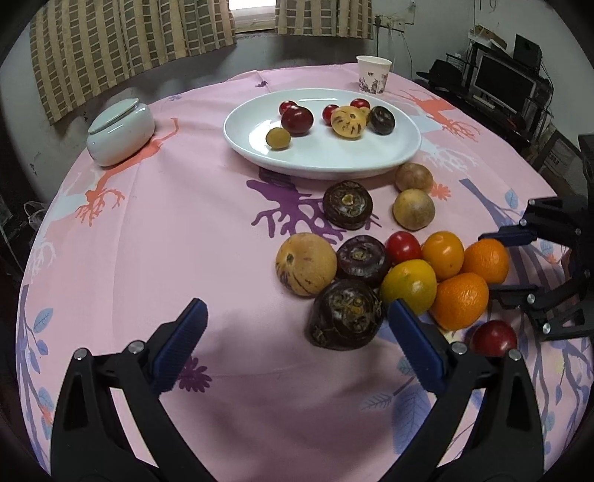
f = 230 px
How much distance separates the camera from the point at (x=120, y=216)?
A) 128 millimeters
B) 204 millimeters
B

Determine the distance from the point at (x=244, y=383) to the point at (x=410, y=113).
A) 458 millimeters
B) 308 millimeters
A

Find the distance between the point at (x=239, y=379) and the camera.
A) 185 millimeters
B) 120 millimeters
C) 287 millimeters
D) 444 millimeters
B

Estimate depth: the point at (x=244, y=383).
A) 63 millimeters
B) 118 millimeters
C) 221 millimeters
D) 414 millimeters
B

The point at (x=239, y=379) from the point at (x=250, y=309), distance?
A) 73 millimeters
B) 107 millimeters
C) 50 millimeters
C

